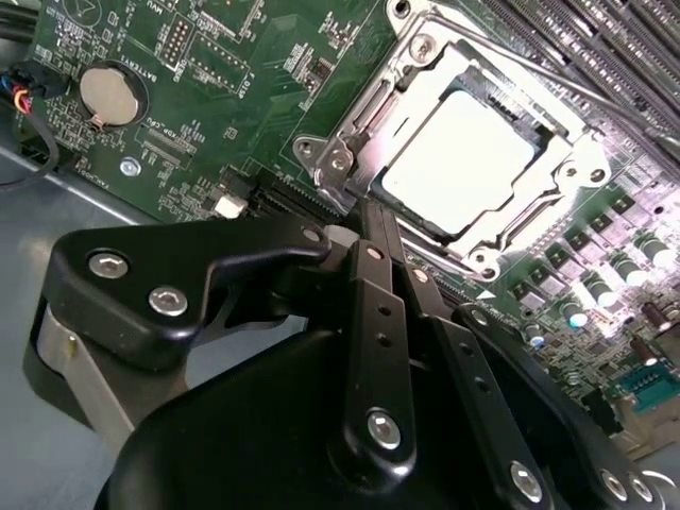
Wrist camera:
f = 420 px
* **which farther the nearby capacitors near (595,288) or the motherboard near (214,97):** the nearby capacitors
* **point (585,260) to the cpu near (459,158) depth separation:** 2.4 centimetres
* **nearest to cam (point (425,39)|point (207,403)):** point (207,403)
* **distance the nearby capacitors near (595,288) to the motherboard near (214,97):** 17.2 centimetres
* **how much farther point (490,99) is than point (419,316):** 3.6 centimetres
* **point (387,175) camera distance:** 15.2 centimetres
* **point (304,118) camera range:** 15.1 centimetres
* **the cpu near (459,158) to point (207,403) straight line:** 11.9 centimetres
